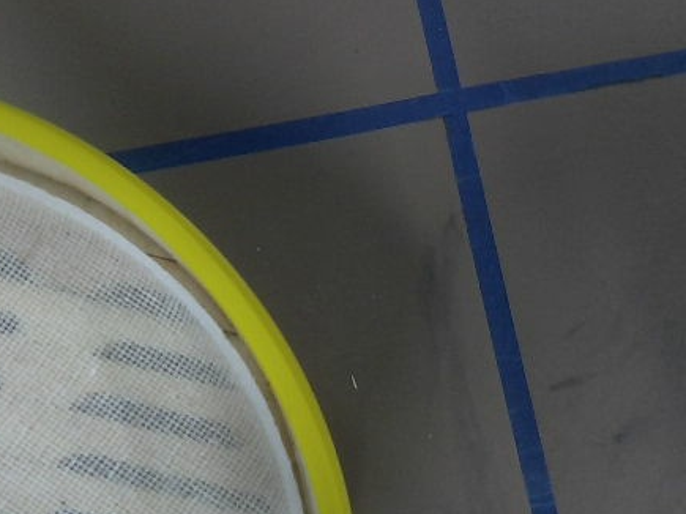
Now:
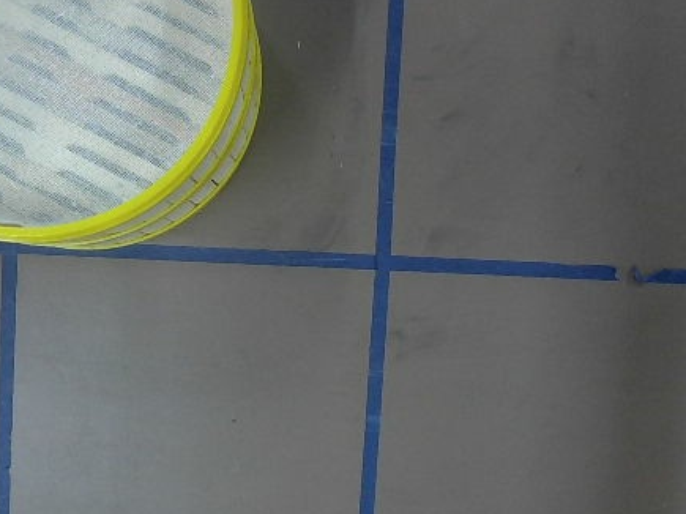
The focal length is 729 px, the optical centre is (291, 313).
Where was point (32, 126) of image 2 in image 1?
out of view
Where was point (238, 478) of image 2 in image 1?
out of view
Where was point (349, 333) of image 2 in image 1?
out of view
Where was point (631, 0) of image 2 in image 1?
out of view
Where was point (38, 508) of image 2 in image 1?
out of view
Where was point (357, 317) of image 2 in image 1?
out of view
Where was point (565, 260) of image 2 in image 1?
out of view
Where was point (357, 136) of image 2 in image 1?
[490, 506]
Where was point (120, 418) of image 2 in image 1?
out of view
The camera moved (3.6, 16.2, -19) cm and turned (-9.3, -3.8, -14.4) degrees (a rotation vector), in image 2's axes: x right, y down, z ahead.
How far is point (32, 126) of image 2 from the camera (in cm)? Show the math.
In image 1: out of view, so can't triangulate
Depth ≈ 38.8 cm
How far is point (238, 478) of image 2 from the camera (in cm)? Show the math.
In image 1: out of view, so can't triangulate
Depth ≈ 48.8 cm
